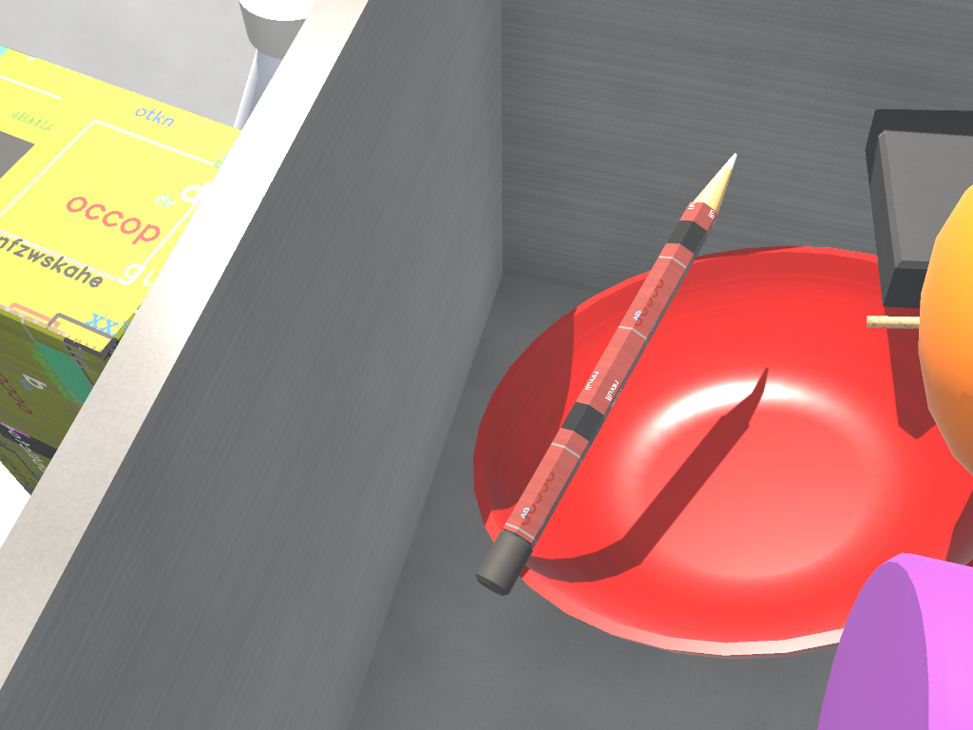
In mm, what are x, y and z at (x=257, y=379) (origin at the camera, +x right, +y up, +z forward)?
(-44, -3, 194)

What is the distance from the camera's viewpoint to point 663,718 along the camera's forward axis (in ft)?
1.11

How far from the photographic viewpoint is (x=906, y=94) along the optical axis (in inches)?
12.40

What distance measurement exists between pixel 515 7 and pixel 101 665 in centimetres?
24.6

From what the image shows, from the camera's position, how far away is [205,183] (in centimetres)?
24.3

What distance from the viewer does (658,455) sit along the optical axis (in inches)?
11.78

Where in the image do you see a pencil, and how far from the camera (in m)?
[601, 391], 0.254 m

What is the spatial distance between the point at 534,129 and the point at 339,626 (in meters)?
0.19

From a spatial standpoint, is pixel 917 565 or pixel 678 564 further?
pixel 678 564

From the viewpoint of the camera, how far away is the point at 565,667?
13.71 inches

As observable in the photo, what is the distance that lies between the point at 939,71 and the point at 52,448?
0.945 feet

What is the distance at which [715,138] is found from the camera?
0.35m

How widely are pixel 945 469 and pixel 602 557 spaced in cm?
9.1

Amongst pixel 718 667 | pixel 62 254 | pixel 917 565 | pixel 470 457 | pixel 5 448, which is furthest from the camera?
pixel 470 457

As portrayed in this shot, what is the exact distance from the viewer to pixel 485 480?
0.885 ft

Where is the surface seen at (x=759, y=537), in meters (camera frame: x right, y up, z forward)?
(0.072, -0.046, 0.267)

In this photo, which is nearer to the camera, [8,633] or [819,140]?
[8,633]

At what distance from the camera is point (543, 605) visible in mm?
361
